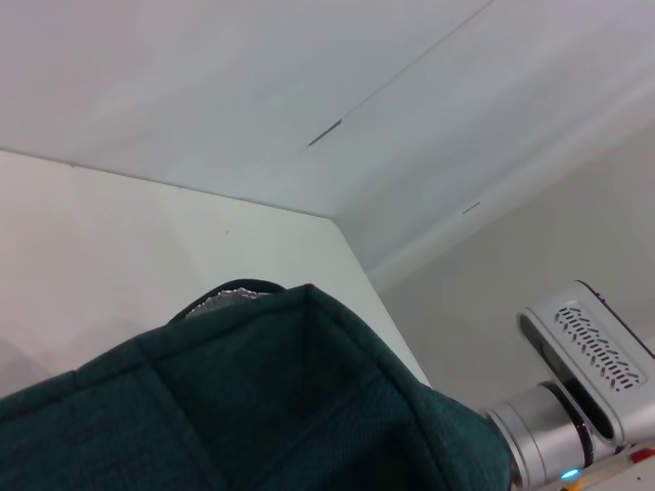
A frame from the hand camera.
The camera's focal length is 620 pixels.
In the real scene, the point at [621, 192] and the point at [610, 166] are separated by 0.06 m, point to point.
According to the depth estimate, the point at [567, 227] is 1.40 m from the camera.
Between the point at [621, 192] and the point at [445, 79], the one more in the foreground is the point at [445, 79].
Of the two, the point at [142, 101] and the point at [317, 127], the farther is the point at [317, 127].
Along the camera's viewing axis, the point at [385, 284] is 1.48 m out.
